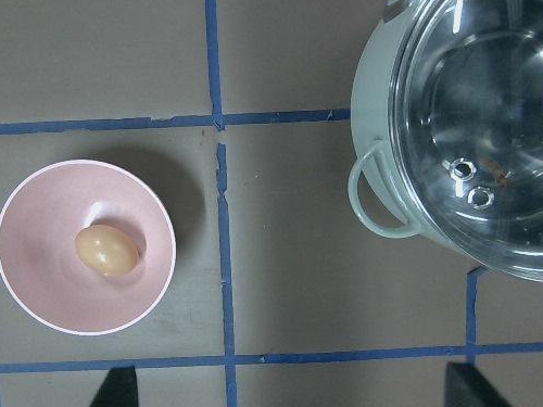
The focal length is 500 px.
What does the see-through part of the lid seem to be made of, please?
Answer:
Clear glass, it seems
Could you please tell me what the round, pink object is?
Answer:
A bowl
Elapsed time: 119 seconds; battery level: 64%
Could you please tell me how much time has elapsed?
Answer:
119 seconds
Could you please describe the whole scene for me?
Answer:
A pink bowl holding a light brown, egg-like object sits on the left of a grey surface marked with strips of blue tape. On the right is a pale green pot with a clear lid, partly out of view. Two dark shapes, possibly the gripper's tips, show at the bottom edge.
For this image, determine the depth of the bowl at (34, 288). Round it. Write numbers in words.
Answer:
Forty-three centimetres
